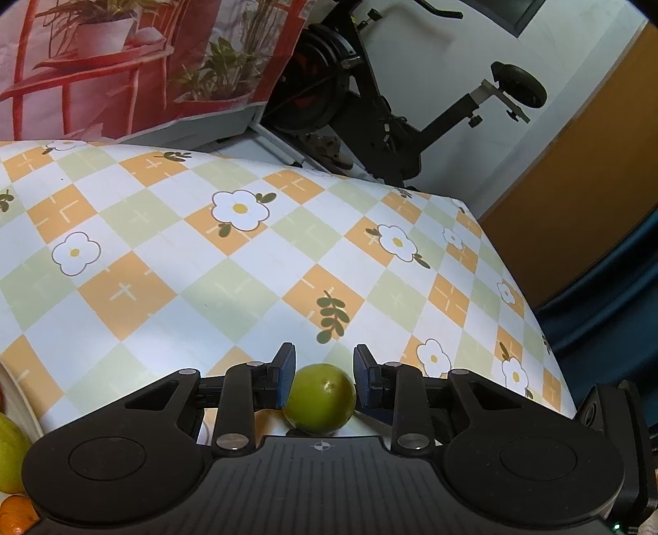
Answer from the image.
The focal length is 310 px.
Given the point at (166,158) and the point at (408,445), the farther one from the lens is the point at (166,158).
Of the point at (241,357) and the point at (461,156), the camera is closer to the point at (241,357).
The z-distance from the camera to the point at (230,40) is 663 millimeters.
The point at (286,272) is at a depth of 250 millimeters.
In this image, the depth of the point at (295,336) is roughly 219 millimeters.
